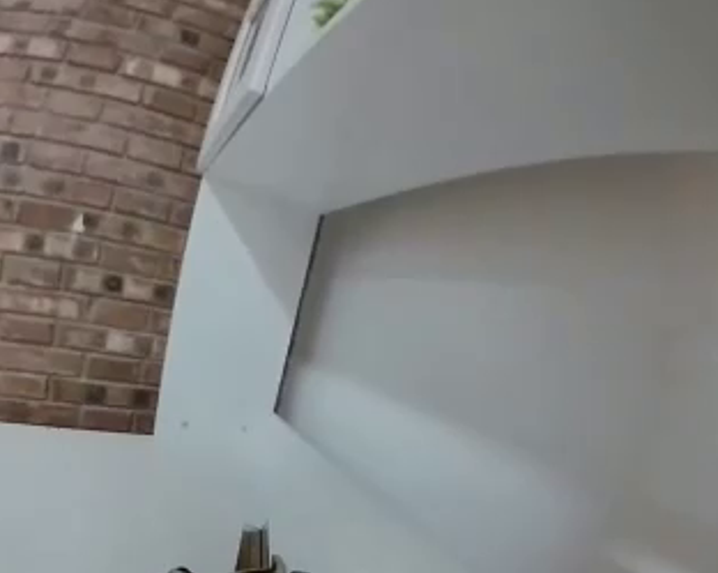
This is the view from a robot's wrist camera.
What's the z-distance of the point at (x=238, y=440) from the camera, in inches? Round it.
24 in.

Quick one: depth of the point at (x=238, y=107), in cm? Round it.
40 cm.

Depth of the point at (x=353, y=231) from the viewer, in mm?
760 mm.

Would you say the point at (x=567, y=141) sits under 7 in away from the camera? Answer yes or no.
No.

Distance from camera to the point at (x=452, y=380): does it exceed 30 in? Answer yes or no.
No.

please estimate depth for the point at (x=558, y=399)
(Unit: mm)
355 mm.

